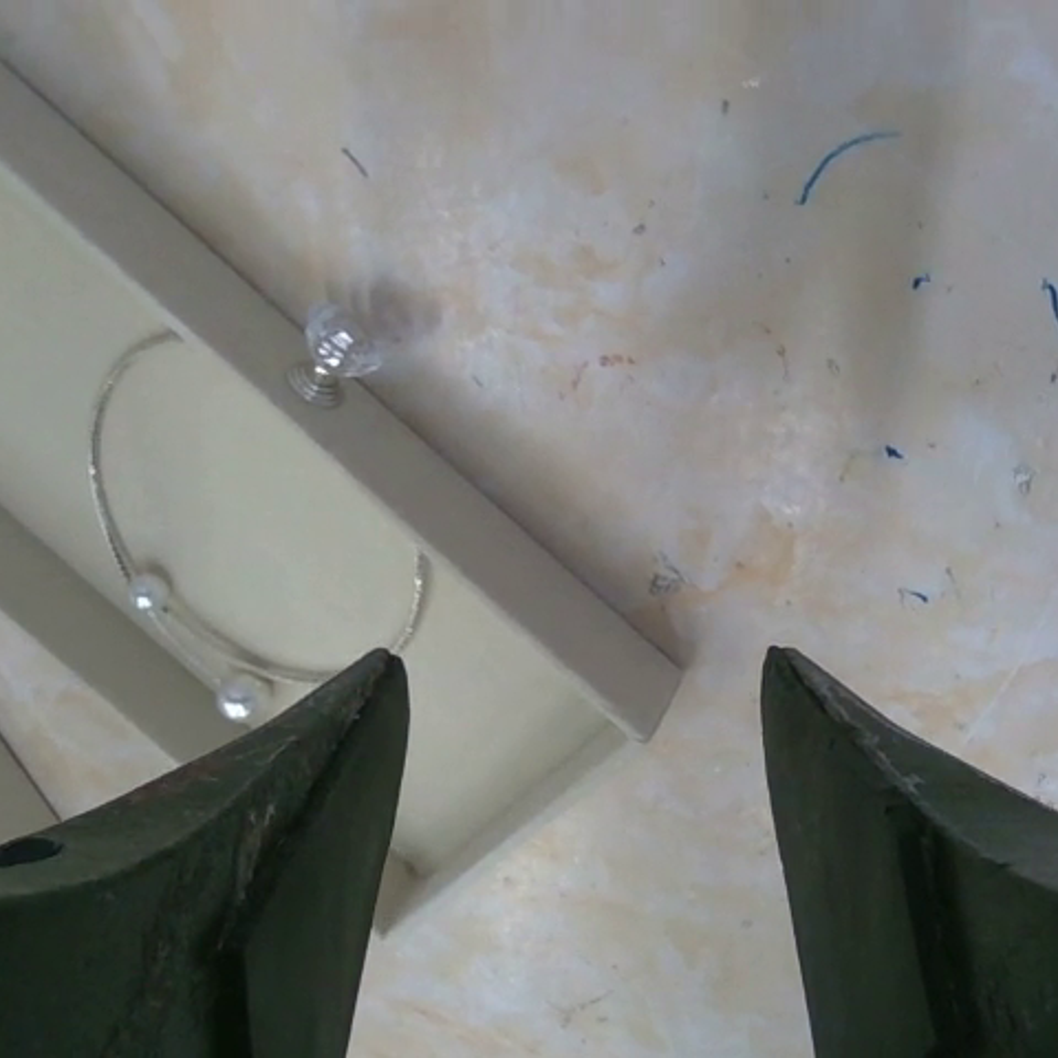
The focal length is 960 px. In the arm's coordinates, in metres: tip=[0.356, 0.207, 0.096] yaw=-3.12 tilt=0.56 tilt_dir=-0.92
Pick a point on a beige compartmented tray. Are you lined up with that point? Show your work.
Beige compartmented tray: at (20, 265)
Spot straight below the gripper: (708, 493)
Offset right in the image ≈ -0.190 m
Offset up in the image ≈ 0.040 m
Image right, in the arm's axes = (cos(yaw), sin(yaw)) = (cos(-3.12), sin(-3.12)) = (-1.000, -0.022)
Image up, in the arm's axes = (-sin(yaw), cos(yaw)) = (0.022, -1.000)
Move = offset right × image right + offset up × image up = -0.190 × (-1.000, -0.022) + 0.040 × (0.022, -1.000) = (0.191, -0.036) m
Target = tip + move = (0.356, 0.207) + (0.191, -0.036) = (0.547, 0.171) m
Distance to move = √(0.191² + (-0.036)²) = 0.194 m
Lined up (within 0.02 m)? 0.194 ≥ 0.02, so no
